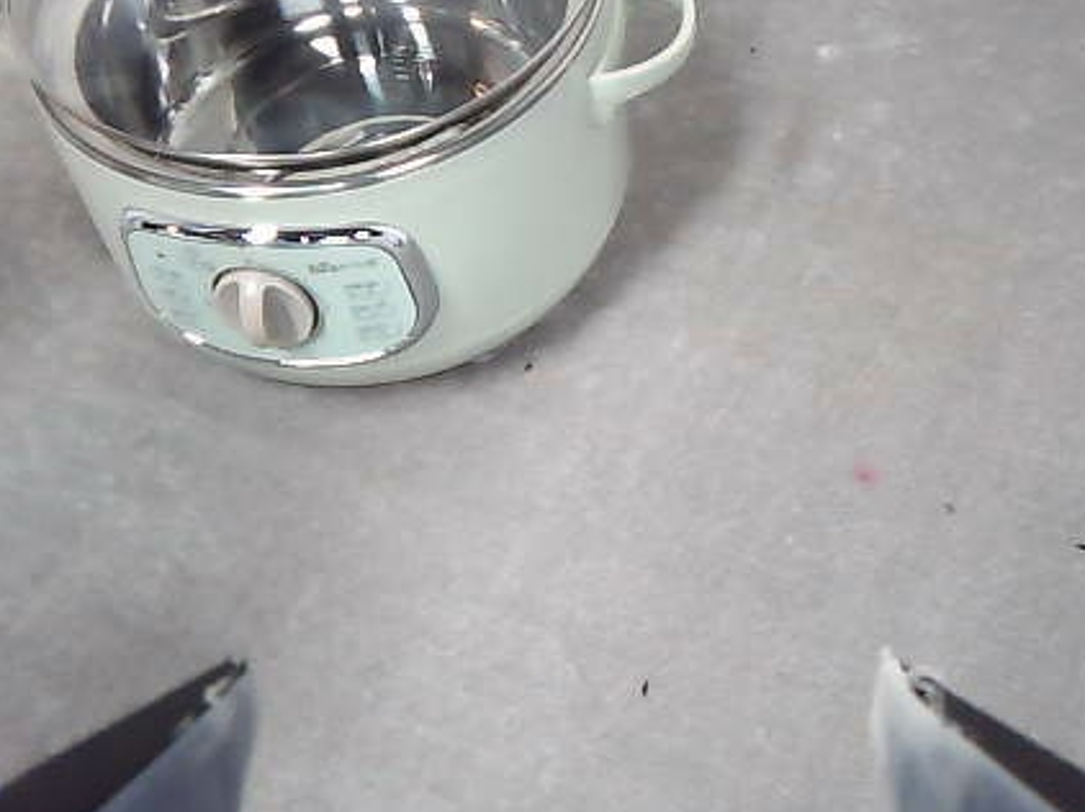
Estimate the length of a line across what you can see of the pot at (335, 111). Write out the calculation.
Physical span ≈ 22.6 cm
Opposite edges: (44, 119), (626, 119)
Apparent span = 626 - 44 = 582 px
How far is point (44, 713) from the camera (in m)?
0.457
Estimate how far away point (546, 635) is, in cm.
46.1
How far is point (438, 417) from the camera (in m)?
0.518
